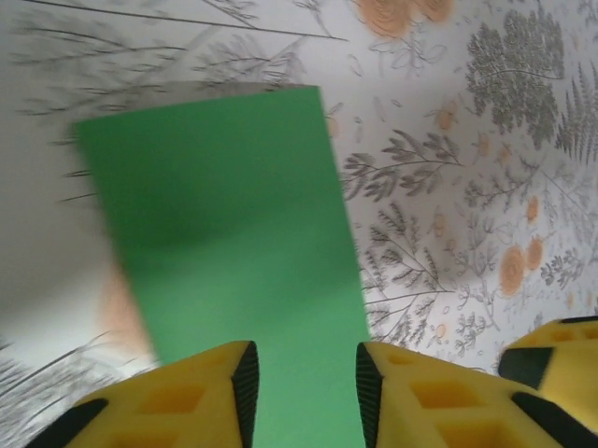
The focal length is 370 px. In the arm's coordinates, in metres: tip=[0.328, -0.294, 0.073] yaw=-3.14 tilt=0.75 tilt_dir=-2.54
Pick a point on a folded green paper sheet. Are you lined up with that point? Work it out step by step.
Folded green paper sheet: at (234, 243)
Going straight down, the gripper lands at: (219, 309)
Gap right in the picture ≈ 0.006 m
Gap up in the picture ≈ 0.025 m
Picture right, in the arm's axes = (cos(yaw), sin(yaw)) = (cos(-3.14), sin(-3.14)) = (-1.000, -0.002)
Picture up, in the arm's axes = (-sin(yaw), cos(yaw)) = (0.002, -1.000)
Move = gap right * picture right + gap up * picture up = 0.006 * (-1.000, -0.002) + 0.025 * (0.002, -1.000) = (-0.006, -0.025) m
Target = tip + move = (0.328, -0.294) + (-0.006, -0.025) = (0.322, -0.319) m
Distance to move = sqrt((-0.006)^2 + (-0.025)^2) = 0.026 m
Lined up (within 0.02 m)? 0.026 >= 0.02, so no
